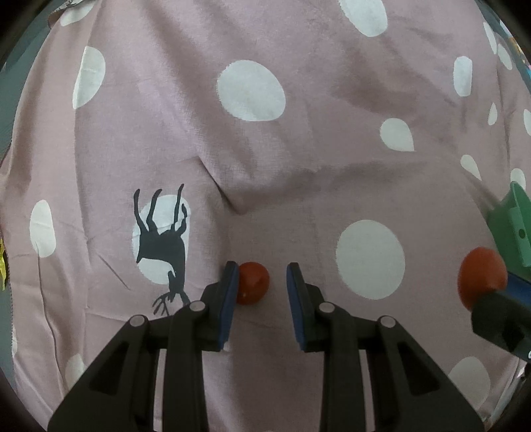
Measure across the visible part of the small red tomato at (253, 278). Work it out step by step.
Actual size ≈ 2.9 cm
Edge pixels: (252, 305), (255, 261)
Apparent size = √((255 - 252)² + (305 - 261)²) = 44 px
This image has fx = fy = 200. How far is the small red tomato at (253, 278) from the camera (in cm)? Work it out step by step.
Distance = focal length × actual size / apparent size = 200 × 2.9 / 44 = 13.2 cm
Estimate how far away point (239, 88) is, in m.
0.153
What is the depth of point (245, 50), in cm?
14.4
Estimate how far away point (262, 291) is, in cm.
12.7
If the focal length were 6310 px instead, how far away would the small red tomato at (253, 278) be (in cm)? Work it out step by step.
Distance = focal length × actual size / apparent size = 6310 × 2.9 / 44 = 415.9 cm
